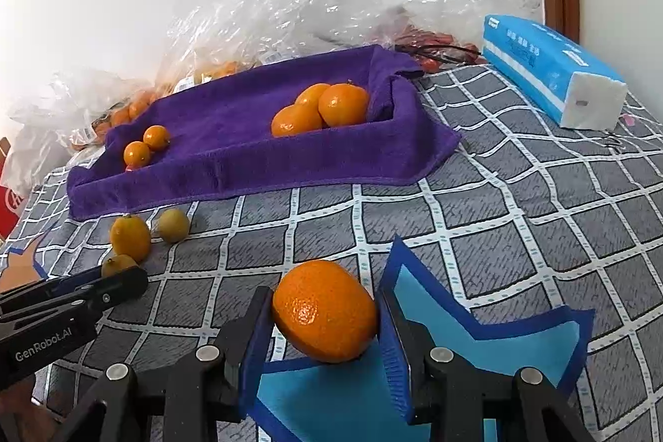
**Question:** If you flipped this picture across its horizontal axis, on which side of the tangerine at (325,314) would the blue tissue pack be: left or right?
**Answer:** right

**Question:** Would turning the camera to the left make the blue tissue pack drift toward the edge of the frame?
**Answer:** yes

**Question:** In a camera coordinate system whose z axis points into the scene, would the tangerine at (325,314) sit at a lower z than the blue tissue pack?
**Answer:** yes

